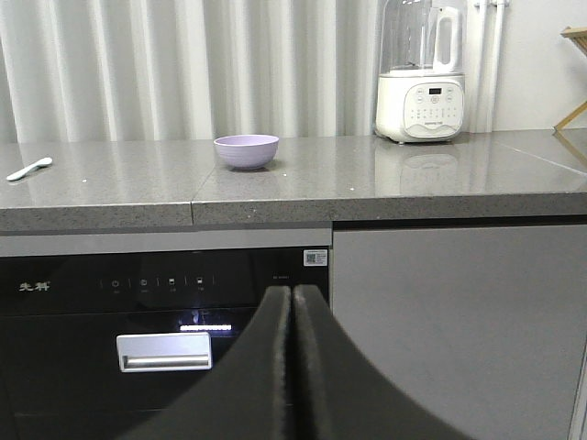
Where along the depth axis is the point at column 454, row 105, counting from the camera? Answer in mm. Estimated at 1120 mm.
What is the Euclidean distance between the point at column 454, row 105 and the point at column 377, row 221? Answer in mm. Best guess: 517 mm.
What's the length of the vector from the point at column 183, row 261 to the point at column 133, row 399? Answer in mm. I'd say 302 mm.
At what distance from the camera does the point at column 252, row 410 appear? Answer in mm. Roughly 65 mm from the viewpoint.
